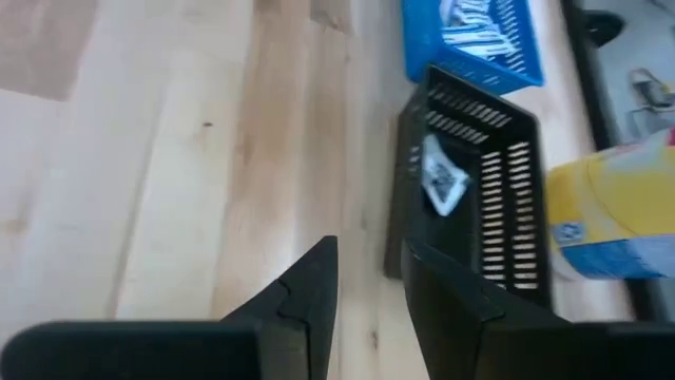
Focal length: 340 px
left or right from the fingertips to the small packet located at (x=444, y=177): Right.
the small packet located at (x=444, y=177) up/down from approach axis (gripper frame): 1in down.
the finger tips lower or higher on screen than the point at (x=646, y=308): Higher.
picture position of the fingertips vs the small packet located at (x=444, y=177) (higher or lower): Lower.
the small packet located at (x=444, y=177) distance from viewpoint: 11in.
